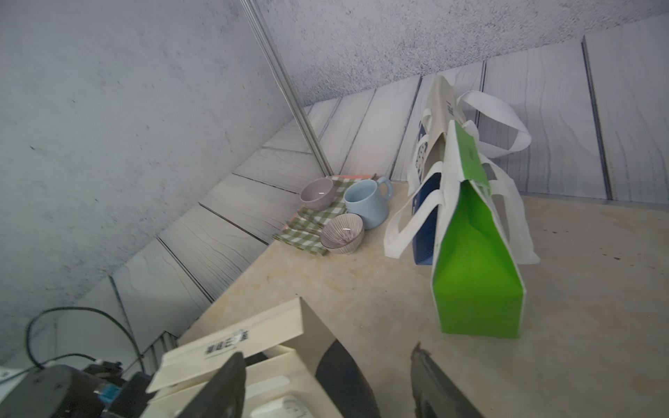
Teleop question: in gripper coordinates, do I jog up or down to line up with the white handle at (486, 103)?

up

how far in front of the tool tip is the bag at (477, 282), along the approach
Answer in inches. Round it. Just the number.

6

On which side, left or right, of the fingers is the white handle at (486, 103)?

right

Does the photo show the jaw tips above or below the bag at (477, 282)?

below

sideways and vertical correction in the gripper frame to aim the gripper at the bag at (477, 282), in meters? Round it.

0.17 right, 0.10 down

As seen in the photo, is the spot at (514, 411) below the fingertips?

yes

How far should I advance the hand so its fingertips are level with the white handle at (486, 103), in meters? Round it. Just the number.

0.33

